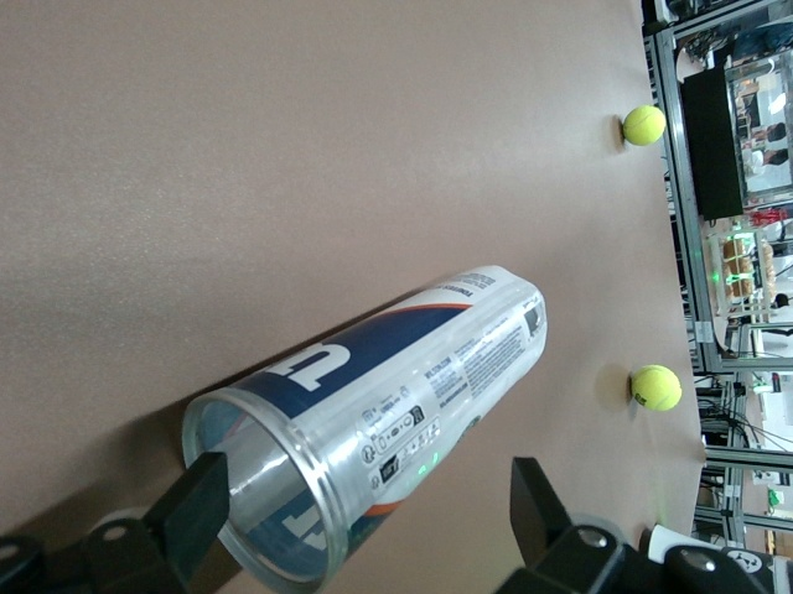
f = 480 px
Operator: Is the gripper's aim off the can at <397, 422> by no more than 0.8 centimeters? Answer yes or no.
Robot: No.
